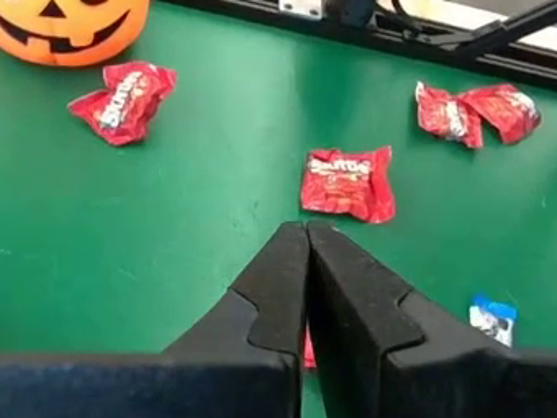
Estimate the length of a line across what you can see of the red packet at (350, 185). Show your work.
Physical span ≈ 7.2 cm
Edge pixels: (301, 188), (389, 184)
Span in the image = √((389 − 301)² + (188 − 184)²) = 88 px
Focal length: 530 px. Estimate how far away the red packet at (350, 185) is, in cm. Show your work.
Distance = focal length × physical span / span in the image = 530 × 7.2 / 88 = 43.4 cm
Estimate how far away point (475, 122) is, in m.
0.536
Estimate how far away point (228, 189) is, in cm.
41.6
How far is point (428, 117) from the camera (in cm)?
52.5
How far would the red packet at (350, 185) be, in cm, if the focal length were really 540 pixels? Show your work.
Distance = focal length × physical span / span in the image = 540 × 7.2 / 88 = 44.2 cm
